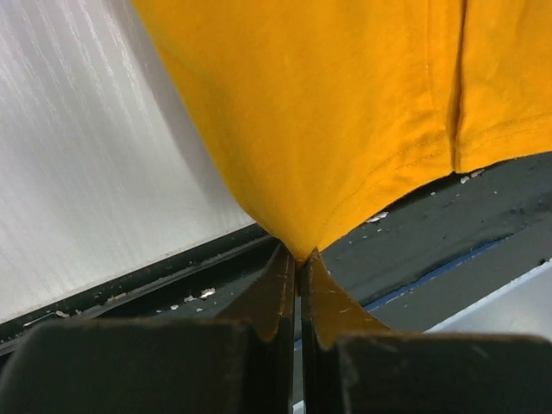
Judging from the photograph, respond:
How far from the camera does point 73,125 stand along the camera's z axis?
0.117 metres

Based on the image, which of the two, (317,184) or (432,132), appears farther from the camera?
(432,132)

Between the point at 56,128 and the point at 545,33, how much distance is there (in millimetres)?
201

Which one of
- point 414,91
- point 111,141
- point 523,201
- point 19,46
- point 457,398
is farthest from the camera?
point 523,201

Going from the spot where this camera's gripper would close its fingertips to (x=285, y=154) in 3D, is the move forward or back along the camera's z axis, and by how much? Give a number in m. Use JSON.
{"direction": "back", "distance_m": 0.020}

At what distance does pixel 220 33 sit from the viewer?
0.109 metres

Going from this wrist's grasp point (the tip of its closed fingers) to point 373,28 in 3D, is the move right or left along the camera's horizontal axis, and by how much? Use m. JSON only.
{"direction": "right", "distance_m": 0.026}

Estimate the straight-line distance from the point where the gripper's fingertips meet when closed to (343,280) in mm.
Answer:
64

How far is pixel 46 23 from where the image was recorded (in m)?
0.102

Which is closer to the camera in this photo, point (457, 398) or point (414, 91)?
point (457, 398)

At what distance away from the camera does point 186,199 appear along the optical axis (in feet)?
0.473

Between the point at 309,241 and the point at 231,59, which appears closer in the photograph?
the point at 231,59

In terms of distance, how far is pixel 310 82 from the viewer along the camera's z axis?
0.411 ft

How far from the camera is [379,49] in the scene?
0.136 m

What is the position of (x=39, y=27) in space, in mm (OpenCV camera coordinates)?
(-63, -48, 101)

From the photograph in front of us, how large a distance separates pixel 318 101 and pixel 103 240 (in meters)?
0.093

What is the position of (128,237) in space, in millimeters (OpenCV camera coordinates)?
(-55, 11, 143)

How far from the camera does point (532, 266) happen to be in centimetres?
28.1

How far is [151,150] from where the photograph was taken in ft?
0.426

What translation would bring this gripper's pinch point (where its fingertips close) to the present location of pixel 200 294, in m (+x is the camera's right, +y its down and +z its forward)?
(-0.042, 0.020, 0.020)

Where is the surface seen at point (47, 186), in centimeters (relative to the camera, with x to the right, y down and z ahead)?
(-7.3, -0.6, 12.3)

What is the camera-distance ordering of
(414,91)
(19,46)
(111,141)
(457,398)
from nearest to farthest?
1. (457,398)
2. (19,46)
3. (111,141)
4. (414,91)

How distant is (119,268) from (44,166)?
0.157 feet

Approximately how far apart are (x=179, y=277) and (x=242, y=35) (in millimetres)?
100

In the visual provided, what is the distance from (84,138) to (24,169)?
0.065ft

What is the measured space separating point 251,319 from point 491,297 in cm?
27.1

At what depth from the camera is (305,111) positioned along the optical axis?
0.420 ft
